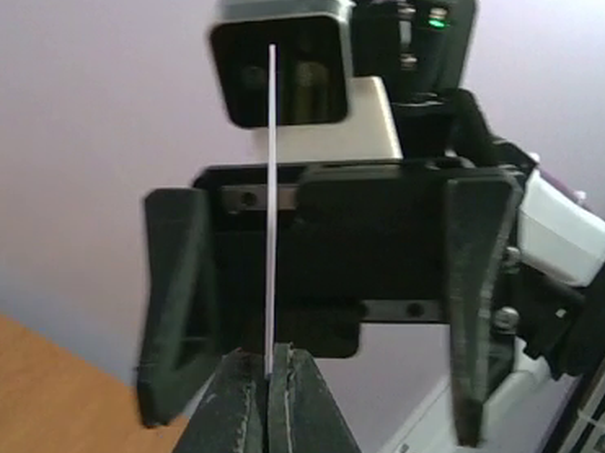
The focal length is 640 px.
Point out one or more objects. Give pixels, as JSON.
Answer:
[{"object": "card", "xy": [273, 214]}]

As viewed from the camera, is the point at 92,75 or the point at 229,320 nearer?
the point at 229,320

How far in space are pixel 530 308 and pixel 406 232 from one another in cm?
34.1

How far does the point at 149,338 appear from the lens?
0.547 feet

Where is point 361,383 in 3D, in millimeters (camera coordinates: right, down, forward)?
(73, 197, 839)

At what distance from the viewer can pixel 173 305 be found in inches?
6.89

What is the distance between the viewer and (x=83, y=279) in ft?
2.723

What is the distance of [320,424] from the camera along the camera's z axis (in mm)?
71

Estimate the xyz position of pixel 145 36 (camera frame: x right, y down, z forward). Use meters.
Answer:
(-0.196, -0.238, 0.770)

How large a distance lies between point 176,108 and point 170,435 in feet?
1.290

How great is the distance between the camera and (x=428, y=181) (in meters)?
0.205

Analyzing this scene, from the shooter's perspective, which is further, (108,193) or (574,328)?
(108,193)

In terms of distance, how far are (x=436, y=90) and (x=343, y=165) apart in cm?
9.7

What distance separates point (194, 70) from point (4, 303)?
1.331 ft

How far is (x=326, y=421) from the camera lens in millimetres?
71

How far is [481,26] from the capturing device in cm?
72.0

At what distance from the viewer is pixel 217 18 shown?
0.614 feet

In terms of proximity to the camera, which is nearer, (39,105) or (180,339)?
(180,339)
